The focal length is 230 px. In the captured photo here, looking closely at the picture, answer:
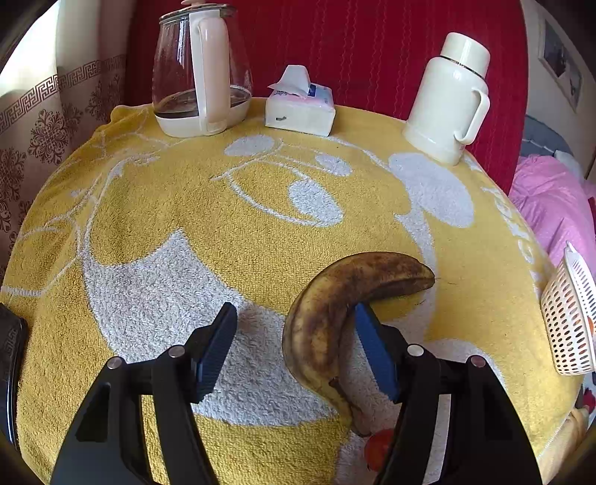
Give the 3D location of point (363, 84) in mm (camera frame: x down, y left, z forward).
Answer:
(-518, -216, 577)

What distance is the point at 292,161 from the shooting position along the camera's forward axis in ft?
0.74

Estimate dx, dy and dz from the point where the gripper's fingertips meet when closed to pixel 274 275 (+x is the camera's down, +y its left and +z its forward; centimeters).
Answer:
(-1.6, 1.3, 1.7)

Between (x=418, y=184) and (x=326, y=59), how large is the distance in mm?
578

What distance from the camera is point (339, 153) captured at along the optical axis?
0.826 feet

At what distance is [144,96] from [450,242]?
0.94 meters

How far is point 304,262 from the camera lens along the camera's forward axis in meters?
0.16

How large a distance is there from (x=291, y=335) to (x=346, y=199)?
0.14 metres

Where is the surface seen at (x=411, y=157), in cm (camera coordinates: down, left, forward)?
(-13.1, -17.1, 29.0)

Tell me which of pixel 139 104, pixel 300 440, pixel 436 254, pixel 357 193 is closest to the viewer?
pixel 300 440

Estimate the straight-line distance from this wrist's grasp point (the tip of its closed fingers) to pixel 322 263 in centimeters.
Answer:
4.0

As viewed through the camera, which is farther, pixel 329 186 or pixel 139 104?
pixel 139 104

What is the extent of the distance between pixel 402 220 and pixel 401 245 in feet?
0.10

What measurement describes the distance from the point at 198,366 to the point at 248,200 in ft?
0.47

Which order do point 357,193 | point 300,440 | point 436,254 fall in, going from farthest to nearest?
point 357,193, point 436,254, point 300,440

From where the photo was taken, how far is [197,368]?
0.222ft

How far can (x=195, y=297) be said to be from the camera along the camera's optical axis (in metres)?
0.13

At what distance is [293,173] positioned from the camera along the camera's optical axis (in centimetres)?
21.1

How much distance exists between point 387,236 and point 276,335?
0.397ft

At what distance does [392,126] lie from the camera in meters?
0.36

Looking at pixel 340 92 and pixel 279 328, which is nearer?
pixel 279 328

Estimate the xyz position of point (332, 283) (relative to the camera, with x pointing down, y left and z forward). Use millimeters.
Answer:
(20, -19, 119)

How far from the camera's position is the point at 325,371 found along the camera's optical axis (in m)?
0.10

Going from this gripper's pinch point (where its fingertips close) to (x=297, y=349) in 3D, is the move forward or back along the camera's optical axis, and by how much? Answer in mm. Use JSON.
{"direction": "back", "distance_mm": 30}

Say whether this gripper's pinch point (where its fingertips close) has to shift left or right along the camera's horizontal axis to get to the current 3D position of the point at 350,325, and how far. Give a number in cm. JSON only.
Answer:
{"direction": "right", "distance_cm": 3.4}

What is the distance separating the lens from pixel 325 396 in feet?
0.31

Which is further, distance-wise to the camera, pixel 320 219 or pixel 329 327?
pixel 320 219
